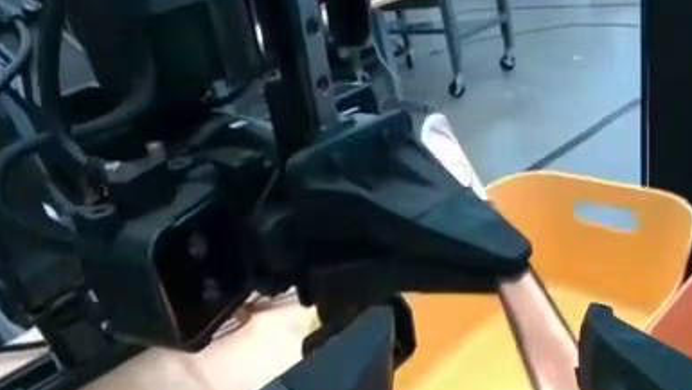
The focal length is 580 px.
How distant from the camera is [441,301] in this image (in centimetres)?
49.4

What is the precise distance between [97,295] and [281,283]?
0.207ft

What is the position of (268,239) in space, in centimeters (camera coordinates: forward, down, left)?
(21.5, 1.6, 2.7)

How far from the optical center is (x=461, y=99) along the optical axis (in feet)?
12.625

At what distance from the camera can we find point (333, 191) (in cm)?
19.9

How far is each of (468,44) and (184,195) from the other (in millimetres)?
5124

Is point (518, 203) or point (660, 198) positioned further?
point (518, 203)

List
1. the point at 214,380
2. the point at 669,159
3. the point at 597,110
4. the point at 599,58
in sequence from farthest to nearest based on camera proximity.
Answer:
the point at 599,58
the point at 597,110
the point at 669,159
the point at 214,380

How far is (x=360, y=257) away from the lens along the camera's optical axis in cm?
20.6

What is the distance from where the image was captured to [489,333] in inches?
20.18

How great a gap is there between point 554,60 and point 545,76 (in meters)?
0.345

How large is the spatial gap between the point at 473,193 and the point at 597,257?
0.346 meters

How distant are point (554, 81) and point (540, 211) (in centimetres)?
343.4

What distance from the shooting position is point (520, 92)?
363.4cm

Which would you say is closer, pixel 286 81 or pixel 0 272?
pixel 286 81

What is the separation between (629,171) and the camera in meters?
2.362

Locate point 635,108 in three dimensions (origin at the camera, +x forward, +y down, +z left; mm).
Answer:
(2926, -466, -1542)

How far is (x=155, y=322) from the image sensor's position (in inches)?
8.07

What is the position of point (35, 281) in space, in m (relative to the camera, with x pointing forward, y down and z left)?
(0.569, 0.080, 0.280)

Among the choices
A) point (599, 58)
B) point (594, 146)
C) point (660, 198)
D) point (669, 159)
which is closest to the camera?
point (660, 198)

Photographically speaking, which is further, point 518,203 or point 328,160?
point 518,203

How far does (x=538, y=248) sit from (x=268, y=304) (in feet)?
1.029

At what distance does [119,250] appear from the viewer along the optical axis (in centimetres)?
20.1
